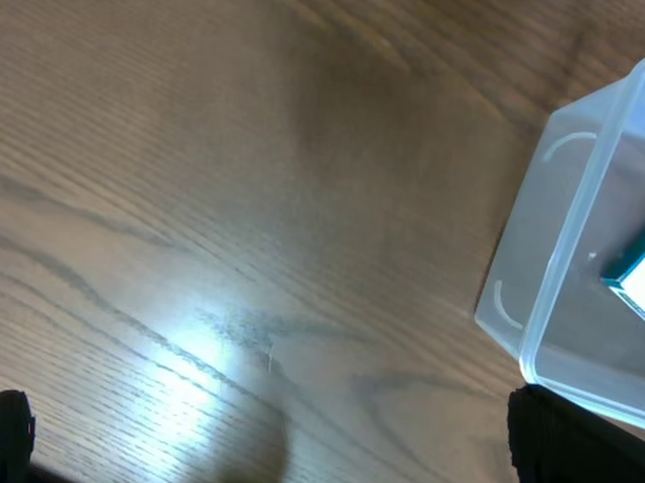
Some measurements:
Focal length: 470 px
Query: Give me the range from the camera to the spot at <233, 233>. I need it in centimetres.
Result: Around 32.7 centimetres.
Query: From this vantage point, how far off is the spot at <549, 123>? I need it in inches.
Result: Around 13.0 inches.
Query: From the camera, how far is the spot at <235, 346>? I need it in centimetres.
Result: Its depth is about 33.4 centimetres.
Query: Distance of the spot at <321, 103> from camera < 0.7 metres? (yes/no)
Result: yes
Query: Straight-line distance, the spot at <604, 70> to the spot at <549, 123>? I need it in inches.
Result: Estimated: 2.1 inches.
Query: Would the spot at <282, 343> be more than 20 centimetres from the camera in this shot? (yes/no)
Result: yes
